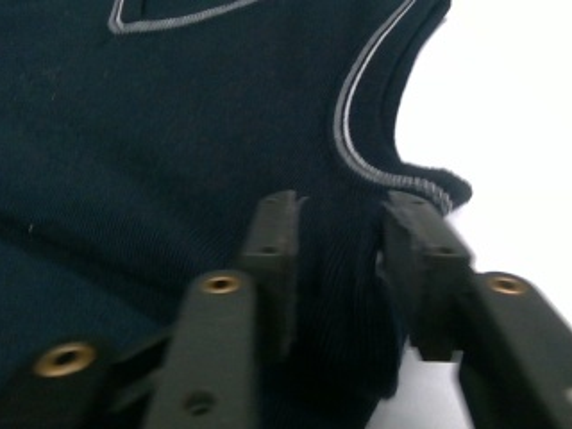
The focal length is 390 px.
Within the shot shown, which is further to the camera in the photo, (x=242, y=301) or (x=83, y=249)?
(x=83, y=249)

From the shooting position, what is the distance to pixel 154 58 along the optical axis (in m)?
0.235

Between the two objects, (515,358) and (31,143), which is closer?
(515,358)

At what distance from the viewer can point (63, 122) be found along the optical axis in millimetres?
209

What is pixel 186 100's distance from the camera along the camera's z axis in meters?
0.209

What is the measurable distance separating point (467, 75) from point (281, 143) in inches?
4.84

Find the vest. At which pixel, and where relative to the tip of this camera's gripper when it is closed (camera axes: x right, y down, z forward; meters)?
(111, 134), offset (-0.103, -0.048, 0.087)

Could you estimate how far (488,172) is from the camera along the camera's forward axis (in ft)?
0.577

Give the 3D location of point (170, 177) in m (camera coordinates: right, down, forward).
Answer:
(-0.052, -0.017, 0.178)

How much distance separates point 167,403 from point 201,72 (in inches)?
8.03

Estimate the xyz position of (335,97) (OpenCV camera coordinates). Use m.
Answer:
(0.025, -0.058, 0.192)

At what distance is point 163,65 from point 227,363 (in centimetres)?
21.5

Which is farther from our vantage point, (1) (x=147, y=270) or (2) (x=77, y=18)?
(2) (x=77, y=18)

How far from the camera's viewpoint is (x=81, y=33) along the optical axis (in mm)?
258

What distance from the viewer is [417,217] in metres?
0.088

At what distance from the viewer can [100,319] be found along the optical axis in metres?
0.138

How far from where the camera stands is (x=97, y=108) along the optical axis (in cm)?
21.3

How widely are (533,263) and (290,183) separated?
103mm
